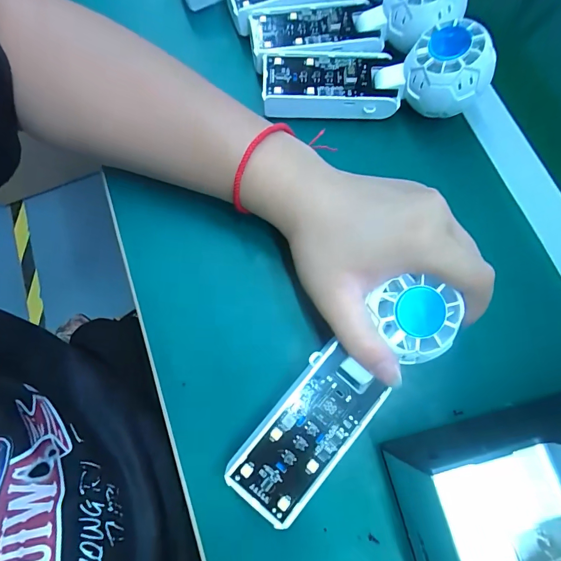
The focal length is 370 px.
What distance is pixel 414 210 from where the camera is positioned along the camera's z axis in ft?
0.645

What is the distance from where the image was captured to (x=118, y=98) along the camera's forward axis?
255 mm

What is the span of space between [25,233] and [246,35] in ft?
3.559

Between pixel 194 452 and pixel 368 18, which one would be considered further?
pixel 368 18

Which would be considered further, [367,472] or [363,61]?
[363,61]

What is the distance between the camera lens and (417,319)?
0.668 ft

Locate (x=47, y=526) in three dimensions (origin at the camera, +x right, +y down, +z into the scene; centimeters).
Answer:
(-14.6, 15.4, 22.9)

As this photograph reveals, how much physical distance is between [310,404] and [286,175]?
13.8 cm

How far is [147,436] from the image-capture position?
12.72 inches

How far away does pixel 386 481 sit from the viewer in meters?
0.232

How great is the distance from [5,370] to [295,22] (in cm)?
33.9

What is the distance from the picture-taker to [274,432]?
209 mm

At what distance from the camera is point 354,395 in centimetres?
21.9

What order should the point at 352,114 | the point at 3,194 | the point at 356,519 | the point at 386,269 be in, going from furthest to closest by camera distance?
the point at 3,194
the point at 352,114
the point at 356,519
the point at 386,269

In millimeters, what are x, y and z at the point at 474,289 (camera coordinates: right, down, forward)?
(110, 5, 207)

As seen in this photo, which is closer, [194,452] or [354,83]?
[194,452]

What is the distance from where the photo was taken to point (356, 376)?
222 millimetres

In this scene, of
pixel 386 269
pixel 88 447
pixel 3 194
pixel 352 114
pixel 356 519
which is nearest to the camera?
pixel 386 269

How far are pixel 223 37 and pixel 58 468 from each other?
38.3 centimetres

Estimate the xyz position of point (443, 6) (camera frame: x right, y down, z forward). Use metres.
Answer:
(0.122, -0.205, 0.275)

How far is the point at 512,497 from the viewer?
0.522ft

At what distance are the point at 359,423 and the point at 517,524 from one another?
0.273ft

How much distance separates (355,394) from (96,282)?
3.866ft
